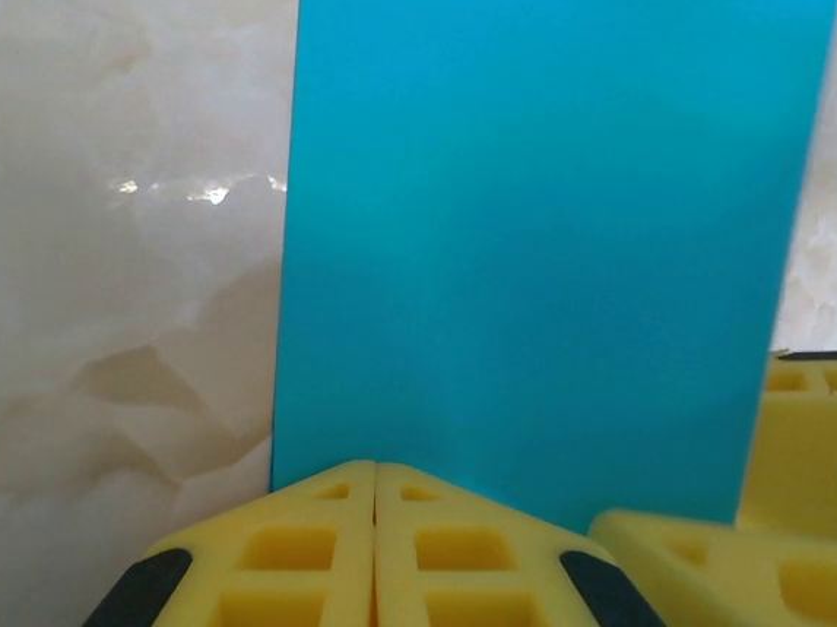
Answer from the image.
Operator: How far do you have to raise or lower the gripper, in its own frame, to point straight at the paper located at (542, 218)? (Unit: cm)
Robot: Up: 4.0 cm.
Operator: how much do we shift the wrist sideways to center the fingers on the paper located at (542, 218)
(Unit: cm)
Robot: Right: 2.7 cm.
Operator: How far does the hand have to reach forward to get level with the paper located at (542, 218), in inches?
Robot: 0.8 in.
